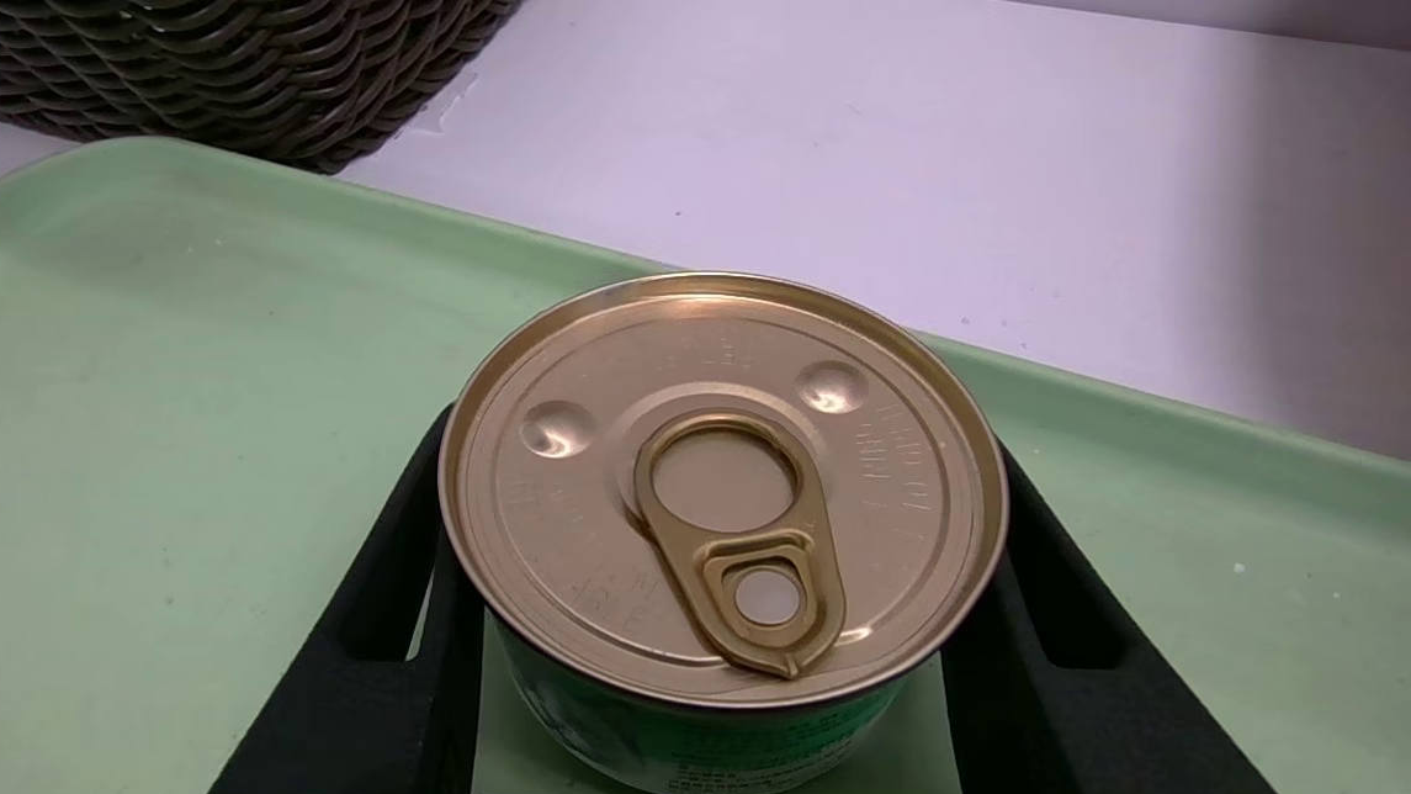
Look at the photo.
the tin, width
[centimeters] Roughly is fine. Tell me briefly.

About 7 centimeters across.

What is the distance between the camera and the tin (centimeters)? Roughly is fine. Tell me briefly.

About 10 centimeters.

